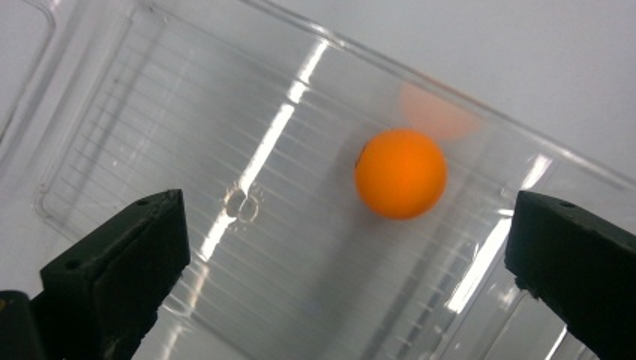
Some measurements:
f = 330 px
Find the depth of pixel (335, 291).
18.0 centimetres
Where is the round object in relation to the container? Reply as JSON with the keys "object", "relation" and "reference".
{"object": "orange ball", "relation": "in", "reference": "clear plastic tray"}
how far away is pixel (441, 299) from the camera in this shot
17.1 centimetres
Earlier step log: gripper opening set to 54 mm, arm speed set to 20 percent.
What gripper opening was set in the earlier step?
The gripper opening was set to 54 mm.
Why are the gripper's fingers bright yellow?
They aren't yellow; the gripper's fingers are black.
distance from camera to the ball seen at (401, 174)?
13.3 centimetres
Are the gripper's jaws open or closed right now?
The jaws are open, with a wide gap between them.
